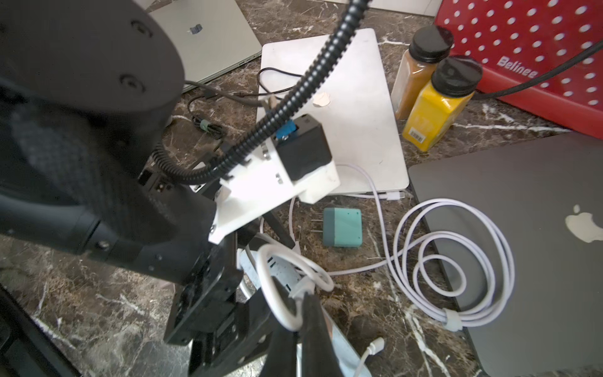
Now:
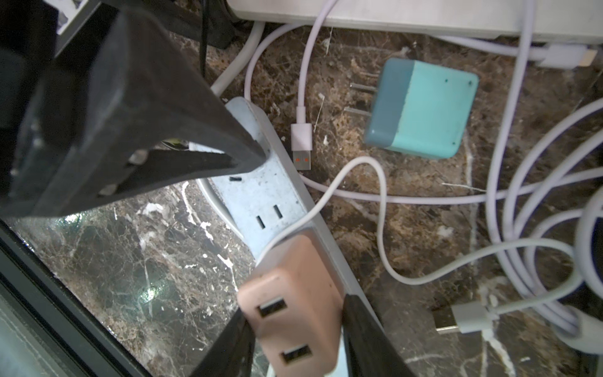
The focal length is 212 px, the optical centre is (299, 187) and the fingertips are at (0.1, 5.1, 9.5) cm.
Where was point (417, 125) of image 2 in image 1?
[342, 232]
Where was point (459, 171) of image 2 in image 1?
[372, 250]
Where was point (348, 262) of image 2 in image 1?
[331, 318]
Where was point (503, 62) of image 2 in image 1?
[373, 200]
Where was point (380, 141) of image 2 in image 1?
[329, 242]
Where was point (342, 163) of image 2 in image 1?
[315, 258]
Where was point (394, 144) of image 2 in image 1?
[335, 243]
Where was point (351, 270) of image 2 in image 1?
[333, 321]
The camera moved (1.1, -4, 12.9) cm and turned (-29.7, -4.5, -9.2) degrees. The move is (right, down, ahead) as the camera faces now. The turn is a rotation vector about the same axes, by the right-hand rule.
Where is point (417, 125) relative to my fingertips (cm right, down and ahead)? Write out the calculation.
Match in image 1: (342, 232)
Lens distortion: small
With the camera's turn undone = (342, 232) rotated by (29.7, 4.5, 9.2) degrees = (362, 128)
Parallax in x = 362 - 417 = -55 px
Pixels from centre = 362 - 299 = 63 px
Depth = (focal length * move right - pixels from centre * move ahead) / parallax = (212 * 1.1 - 63 * 12.9) / (-55) = (233.2 - 812.7) / (-55) = -579.5 / (-55) = 10.5 cm
Right of the camera ≈ 5.9 cm
Down from the camera ≈ -2.9 cm
Offset = (right, down, depth) - fingertips = (5.9, -2.9, 10.5) - (0.1, 5.1, 9.5) = (5.8, -8.0, 1.0) cm
Between the fingers? no
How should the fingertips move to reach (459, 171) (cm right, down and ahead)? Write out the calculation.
Match in image 1: (372, 250)
Lens distortion: small
With the camera's turn undone = (372, 250) rotated by (29.7, 4.5, 9.2) degrees = (387, 150)
Parallax in x = 387 - 459 = -72 px
Pixels from centre = 387 - 299 = 88 px
Depth = (focal length * move right - pixels from centre * move ahead) / parallax = (212 * 1.1 - 88 * 12.9) / (-72) = (233.2 - 1135.2) / (-72) = -902 / (-72) = 12.5 cm
Right of the camera = (x - centre x) * depth / focal length = (459 - 299) * 12.5 / 212 = 9.4 cm
Down from the camera = (y - centre y) * depth / focal length = (171 - 187) * 12.5 / 212 = -0.9 cm
Offset = (right, down, depth) - fingertips = (9.4, -0.9, 12.5) - (0.1, 5.1, 9.5) = (9.3, -6.0, 3.0) cm
Between the fingers? no
